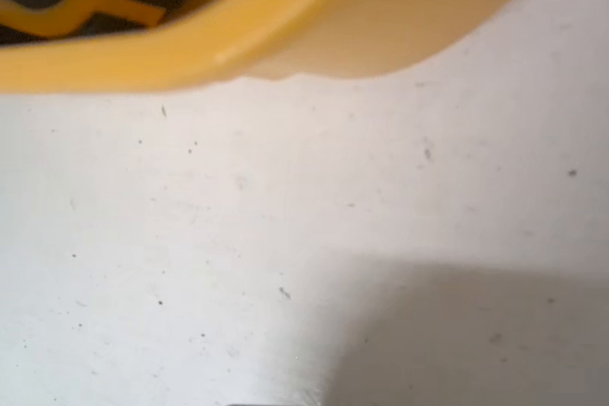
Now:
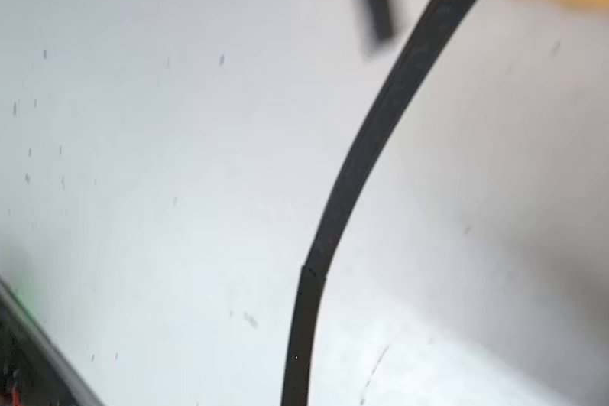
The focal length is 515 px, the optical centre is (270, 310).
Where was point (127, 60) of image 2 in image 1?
out of view
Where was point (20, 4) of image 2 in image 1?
out of view
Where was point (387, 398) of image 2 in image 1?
out of view
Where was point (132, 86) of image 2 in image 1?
out of view
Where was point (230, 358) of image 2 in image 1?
out of view
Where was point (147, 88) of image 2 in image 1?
out of view
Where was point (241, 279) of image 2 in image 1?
out of view
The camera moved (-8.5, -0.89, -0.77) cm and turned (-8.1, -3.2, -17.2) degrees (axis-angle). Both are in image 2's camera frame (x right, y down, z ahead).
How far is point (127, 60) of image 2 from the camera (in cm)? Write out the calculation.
In image 1: out of view, so can't triangulate
Depth by eye ≈ 29.1 cm
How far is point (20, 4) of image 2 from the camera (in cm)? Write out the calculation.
In image 1: out of view, so can't triangulate
Depth by eye ≈ 37.5 cm
